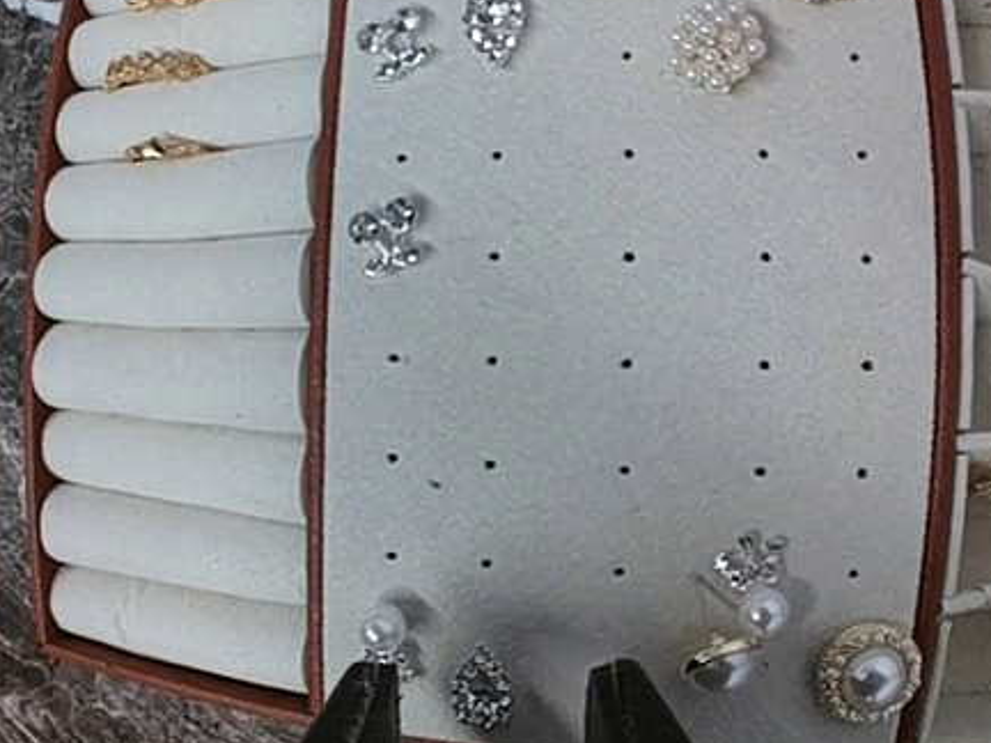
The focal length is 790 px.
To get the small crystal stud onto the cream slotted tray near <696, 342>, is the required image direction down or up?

up

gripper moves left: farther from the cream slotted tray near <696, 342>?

Yes

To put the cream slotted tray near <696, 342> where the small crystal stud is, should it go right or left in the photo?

left

